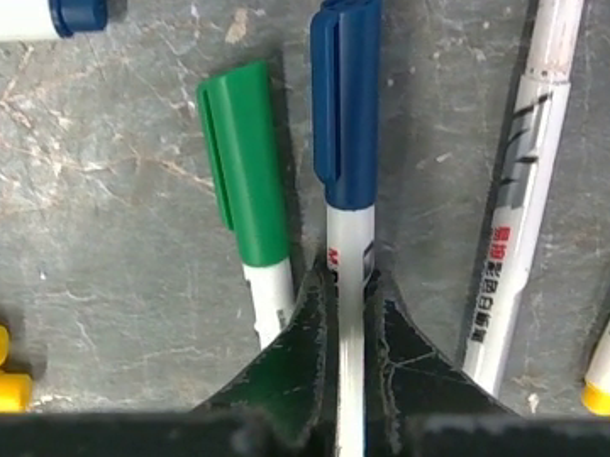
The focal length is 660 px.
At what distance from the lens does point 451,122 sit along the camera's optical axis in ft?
0.450

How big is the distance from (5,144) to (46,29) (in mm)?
30

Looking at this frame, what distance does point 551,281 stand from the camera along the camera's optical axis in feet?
0.504

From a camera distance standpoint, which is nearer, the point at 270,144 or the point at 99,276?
the point at 270,144

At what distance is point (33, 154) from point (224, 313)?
53 mm

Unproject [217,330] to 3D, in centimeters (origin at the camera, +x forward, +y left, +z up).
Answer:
(15.8, 2.0, -2.4)

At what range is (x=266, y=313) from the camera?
0.472 feet

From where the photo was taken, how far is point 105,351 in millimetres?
160

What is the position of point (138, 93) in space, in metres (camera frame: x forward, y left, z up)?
(0.134, 0.033, 0.027)

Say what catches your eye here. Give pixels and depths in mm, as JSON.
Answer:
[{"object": "green cap", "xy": [243, 163], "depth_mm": 130}, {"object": "blue cap", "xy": [348, 99], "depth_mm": 121}]

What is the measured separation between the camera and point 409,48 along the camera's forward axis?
0.131 meters

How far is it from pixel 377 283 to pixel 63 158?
0.227ft

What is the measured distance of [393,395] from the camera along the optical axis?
82 millimetres

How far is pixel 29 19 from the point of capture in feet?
0.390

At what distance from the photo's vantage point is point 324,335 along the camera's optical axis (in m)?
0.105
